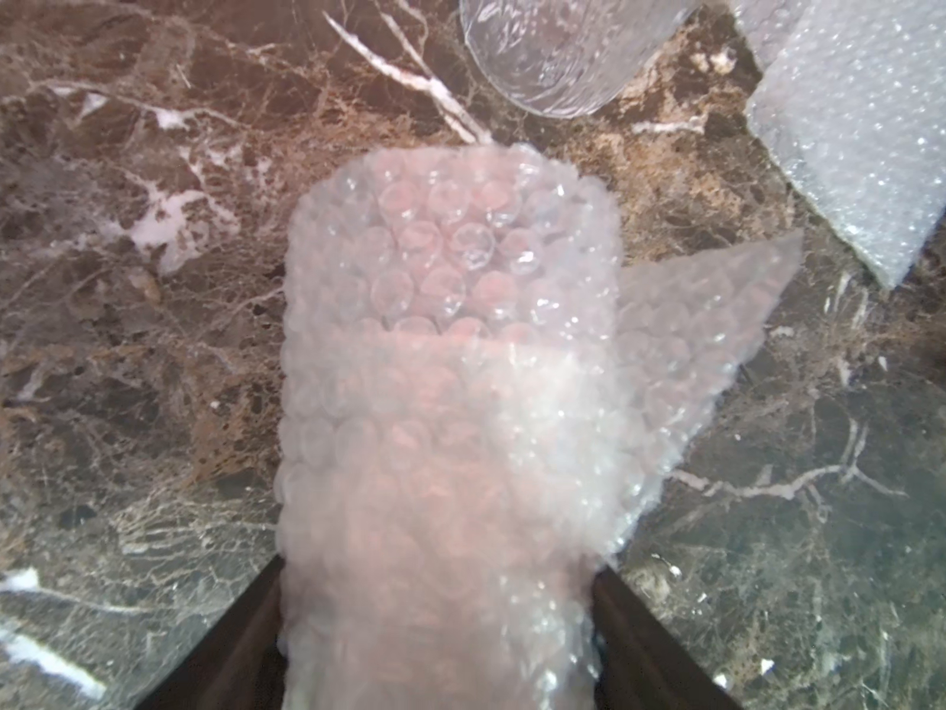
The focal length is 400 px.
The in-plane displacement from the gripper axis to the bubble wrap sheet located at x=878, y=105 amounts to 0.24 m to the right and 0.10 m up.
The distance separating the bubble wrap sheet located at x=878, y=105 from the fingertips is 0.31 m.
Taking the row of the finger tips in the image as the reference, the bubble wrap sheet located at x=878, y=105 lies above it.
